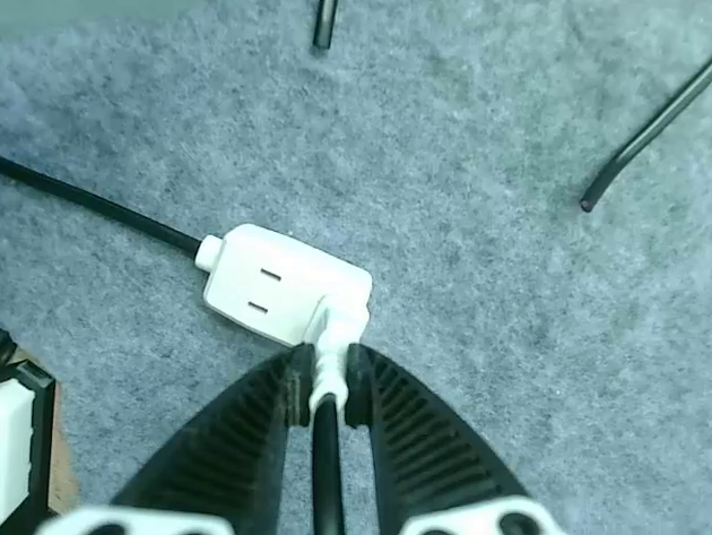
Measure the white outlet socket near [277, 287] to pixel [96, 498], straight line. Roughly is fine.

Approximately 12 cm.

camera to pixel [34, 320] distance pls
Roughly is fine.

Approximately 18 cm.

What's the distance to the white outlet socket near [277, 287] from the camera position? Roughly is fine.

Approximately 16 cm.

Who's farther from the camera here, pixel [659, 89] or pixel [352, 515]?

Pixel [352, 515].

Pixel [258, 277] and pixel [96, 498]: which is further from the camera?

Pixel [96, 498].

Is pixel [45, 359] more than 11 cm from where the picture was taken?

Yes.

